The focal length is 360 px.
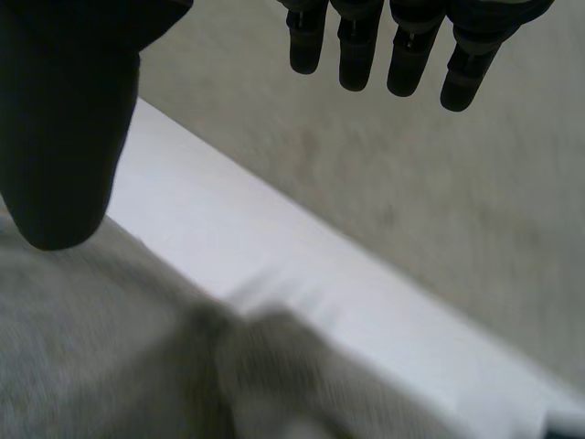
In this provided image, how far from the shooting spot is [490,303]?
0.557 metres

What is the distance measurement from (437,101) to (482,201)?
0.164 metres

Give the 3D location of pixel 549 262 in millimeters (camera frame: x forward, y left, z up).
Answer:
(518, -378, -67)

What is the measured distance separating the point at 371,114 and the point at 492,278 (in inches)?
12.47

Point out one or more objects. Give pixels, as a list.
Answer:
- towel (129, 358)

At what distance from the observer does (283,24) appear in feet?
1.995

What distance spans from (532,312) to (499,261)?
0.091 m

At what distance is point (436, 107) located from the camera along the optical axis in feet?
1.776

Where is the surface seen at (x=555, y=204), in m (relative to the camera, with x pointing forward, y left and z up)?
(0.502, -0.375, 0.017)

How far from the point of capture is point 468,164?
53.7 cm

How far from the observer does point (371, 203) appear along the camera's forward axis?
1.975ft

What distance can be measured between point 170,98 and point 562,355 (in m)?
0.803

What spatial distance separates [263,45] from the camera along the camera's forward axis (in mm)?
627

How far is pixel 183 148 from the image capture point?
0.597 metres

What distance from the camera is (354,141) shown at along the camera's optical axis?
59.7 cm
